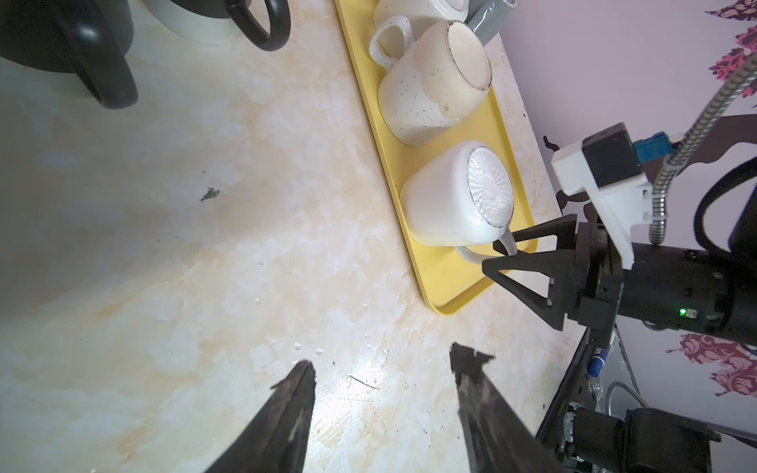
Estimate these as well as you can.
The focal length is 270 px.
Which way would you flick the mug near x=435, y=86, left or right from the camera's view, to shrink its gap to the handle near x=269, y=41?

Left.

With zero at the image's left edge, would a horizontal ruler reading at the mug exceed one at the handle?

Yes.

